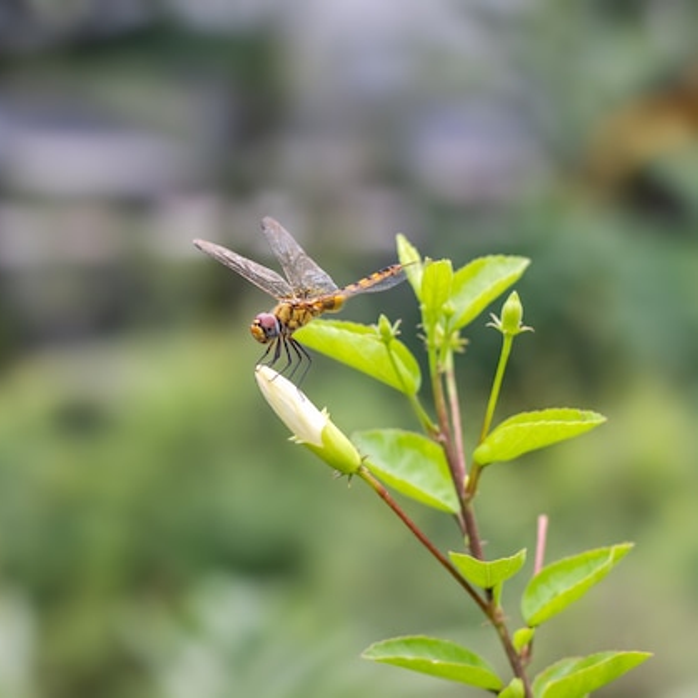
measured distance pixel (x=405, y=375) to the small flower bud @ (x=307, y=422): 0.026 m
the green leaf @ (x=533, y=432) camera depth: 0.400 m
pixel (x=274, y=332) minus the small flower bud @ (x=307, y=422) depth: 0.074 m
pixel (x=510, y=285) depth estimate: 0.437 m
